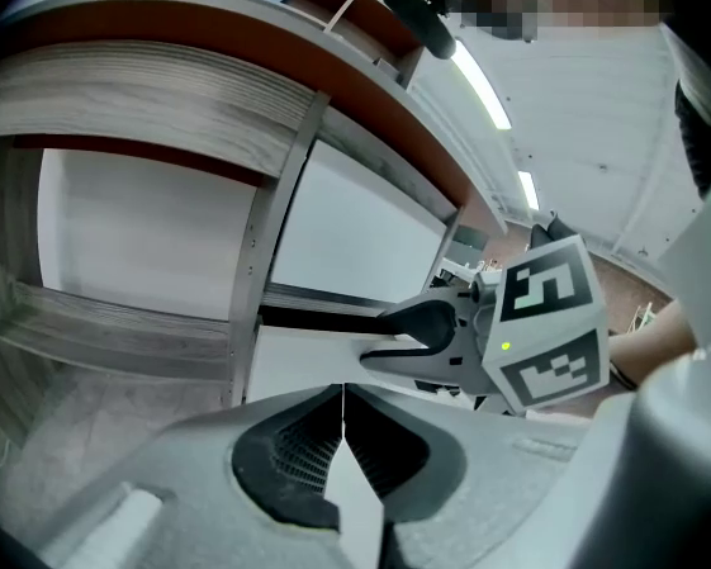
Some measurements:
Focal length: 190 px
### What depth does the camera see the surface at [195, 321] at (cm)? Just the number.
33.3

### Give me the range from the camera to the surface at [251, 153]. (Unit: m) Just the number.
0.105

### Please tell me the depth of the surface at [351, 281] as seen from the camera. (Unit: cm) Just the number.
19.3

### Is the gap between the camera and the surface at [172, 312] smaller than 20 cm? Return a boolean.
False

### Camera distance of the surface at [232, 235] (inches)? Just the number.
13.9

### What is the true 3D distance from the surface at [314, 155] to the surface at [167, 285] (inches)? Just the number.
16.6

